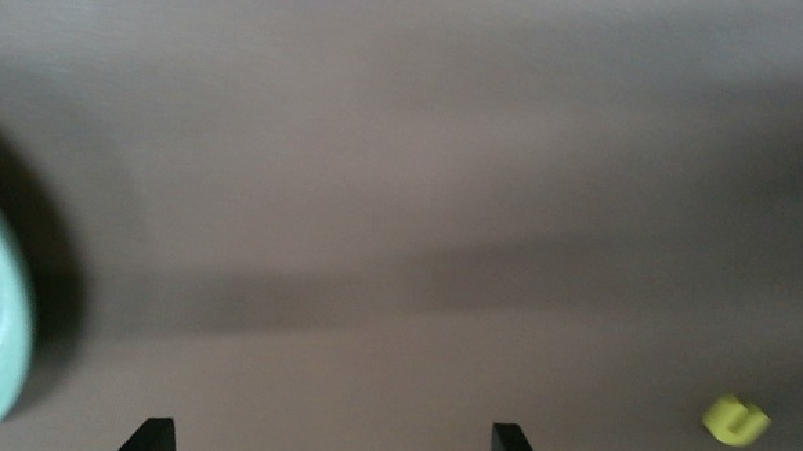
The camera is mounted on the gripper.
The estimated depth of the yellow letter from the camera is two hundred seventy-seven millimetres.
For the yellow letter, the width is twenty-nine millimetres.
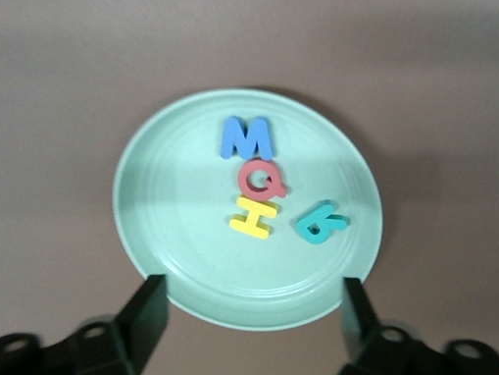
The estimated depth of the mint green plate from the camera is three hundred twelve millimetres.
For the teal letter, the width is thirty-one millimetres.
